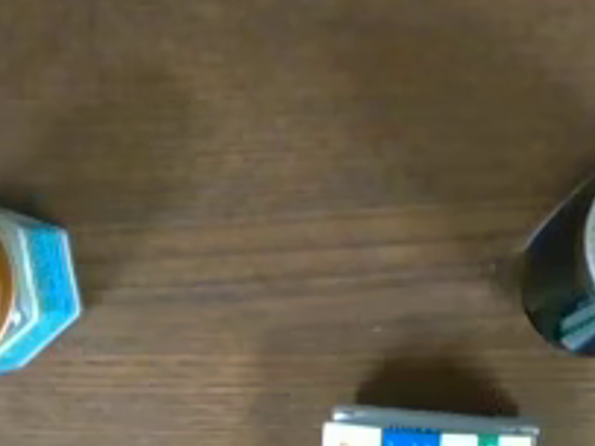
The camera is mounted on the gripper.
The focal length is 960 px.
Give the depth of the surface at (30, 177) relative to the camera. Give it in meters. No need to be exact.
I'd estimate 0.27 m.
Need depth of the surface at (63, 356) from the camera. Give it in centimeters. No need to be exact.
It's 27 cm away.
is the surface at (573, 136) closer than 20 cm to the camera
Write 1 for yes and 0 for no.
0
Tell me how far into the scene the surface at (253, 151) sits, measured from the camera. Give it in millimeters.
It's 263 mm away.
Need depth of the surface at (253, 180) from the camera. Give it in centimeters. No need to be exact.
I'd say 26 cm.
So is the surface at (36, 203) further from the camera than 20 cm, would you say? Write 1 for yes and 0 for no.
1
